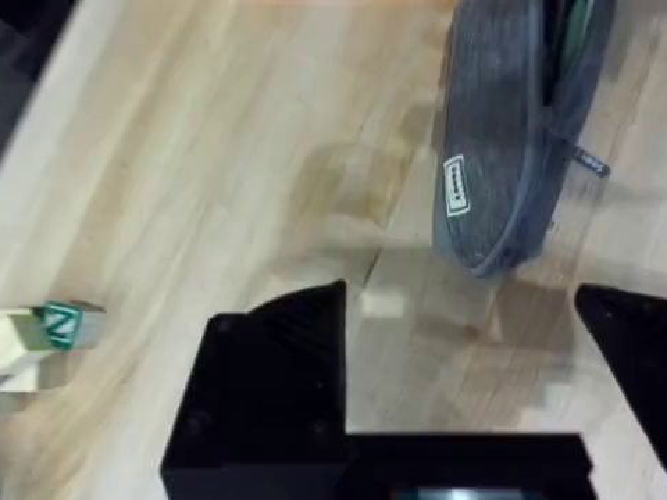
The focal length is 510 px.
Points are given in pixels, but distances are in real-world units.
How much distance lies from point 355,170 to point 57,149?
0.811ft

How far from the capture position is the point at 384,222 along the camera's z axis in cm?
38.0

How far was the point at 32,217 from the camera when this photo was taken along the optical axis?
418mm

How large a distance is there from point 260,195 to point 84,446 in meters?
0.231

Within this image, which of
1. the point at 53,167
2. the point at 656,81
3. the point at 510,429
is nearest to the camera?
the point at 510,429

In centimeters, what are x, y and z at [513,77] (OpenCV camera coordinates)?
(10.9, -10.5, 30.5)

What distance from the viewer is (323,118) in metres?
0.398

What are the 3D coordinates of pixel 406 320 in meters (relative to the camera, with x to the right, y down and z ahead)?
(0.053, 0.051, 0.367)

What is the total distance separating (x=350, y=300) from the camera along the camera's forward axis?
14.70 inches

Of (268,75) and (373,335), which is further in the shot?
(268,75)

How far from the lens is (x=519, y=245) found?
1.042 feet

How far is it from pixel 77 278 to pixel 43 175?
0.092m

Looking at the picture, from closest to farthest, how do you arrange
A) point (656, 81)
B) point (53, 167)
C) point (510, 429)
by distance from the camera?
point (510, 429) < point (656, 81) < point (53, 167)

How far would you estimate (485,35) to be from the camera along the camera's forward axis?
0.340 m

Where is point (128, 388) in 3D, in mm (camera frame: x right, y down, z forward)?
(-155, 105, 386)

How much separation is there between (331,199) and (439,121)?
102 mm

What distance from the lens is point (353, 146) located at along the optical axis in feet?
1.285

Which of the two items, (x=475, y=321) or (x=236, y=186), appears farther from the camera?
(x=236, y=186)

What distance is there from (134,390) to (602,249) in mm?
360

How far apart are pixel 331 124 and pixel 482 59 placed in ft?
0.400

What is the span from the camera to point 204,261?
393 millimetres

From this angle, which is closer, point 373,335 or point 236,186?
point 373,335

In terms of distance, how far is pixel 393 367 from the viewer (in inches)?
14.29
